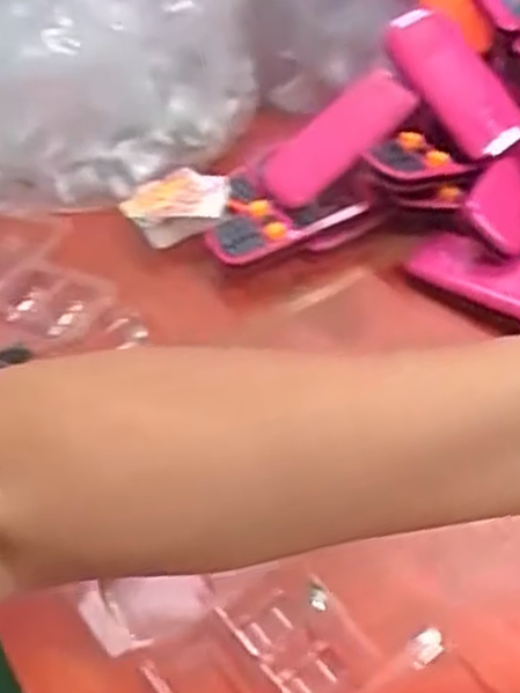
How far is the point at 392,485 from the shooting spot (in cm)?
25.8

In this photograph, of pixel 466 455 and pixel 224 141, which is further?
pixel 224 141

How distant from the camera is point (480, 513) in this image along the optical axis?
267 millimetres

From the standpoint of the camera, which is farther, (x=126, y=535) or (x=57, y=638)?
(x=57, y=638)

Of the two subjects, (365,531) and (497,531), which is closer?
(365,531)

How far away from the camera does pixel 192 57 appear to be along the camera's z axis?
1.851ft

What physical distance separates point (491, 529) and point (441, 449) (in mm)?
144

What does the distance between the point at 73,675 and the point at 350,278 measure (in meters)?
0.277

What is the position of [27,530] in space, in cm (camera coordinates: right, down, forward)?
(-6.8, 5.5, 25.8)

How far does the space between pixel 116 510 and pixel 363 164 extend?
0.305m

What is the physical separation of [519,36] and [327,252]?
6.79 inches

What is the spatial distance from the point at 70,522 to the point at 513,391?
0.455 ft

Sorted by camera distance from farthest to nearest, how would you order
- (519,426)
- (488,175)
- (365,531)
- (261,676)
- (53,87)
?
(53,87), (488,175), (261,676), (365,531), (519,426)

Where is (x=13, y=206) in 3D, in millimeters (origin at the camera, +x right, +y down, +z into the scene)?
(-161, -92, 588)

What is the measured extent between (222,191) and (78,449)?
1.033 ft

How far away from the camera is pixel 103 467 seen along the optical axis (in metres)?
0.258

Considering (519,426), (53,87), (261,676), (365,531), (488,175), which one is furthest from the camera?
(53,87)

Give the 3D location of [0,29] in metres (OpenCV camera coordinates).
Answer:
(-0.153, -0.189, 0.540)

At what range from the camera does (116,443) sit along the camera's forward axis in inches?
10.19

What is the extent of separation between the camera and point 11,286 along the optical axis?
1.774ft

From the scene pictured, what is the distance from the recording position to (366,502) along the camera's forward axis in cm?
26.1

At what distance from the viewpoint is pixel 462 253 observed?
0.501 m

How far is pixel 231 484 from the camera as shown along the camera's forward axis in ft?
0.853
